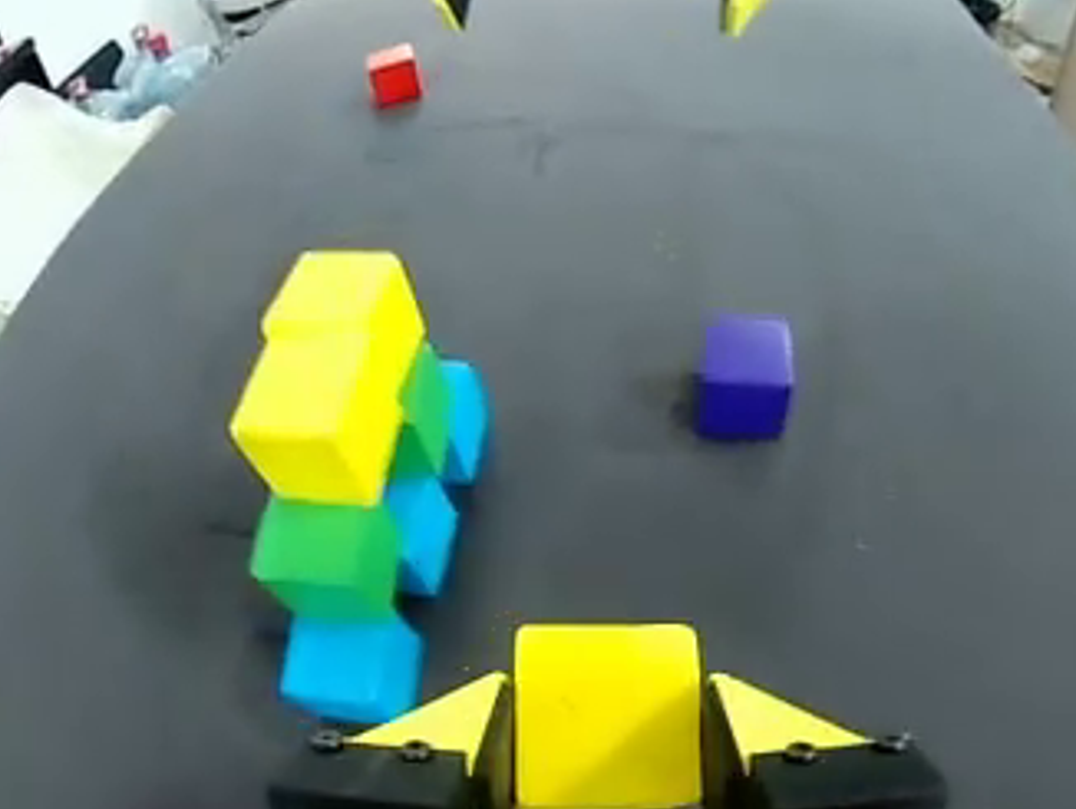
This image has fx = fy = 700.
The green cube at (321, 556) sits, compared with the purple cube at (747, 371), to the left in the photo.
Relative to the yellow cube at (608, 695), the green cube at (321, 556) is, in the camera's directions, 7.2 cm left, 1.1 cm up and 5.4 cm forward.
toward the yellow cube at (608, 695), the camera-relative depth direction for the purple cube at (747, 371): closer
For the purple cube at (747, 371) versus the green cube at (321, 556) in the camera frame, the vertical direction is up.
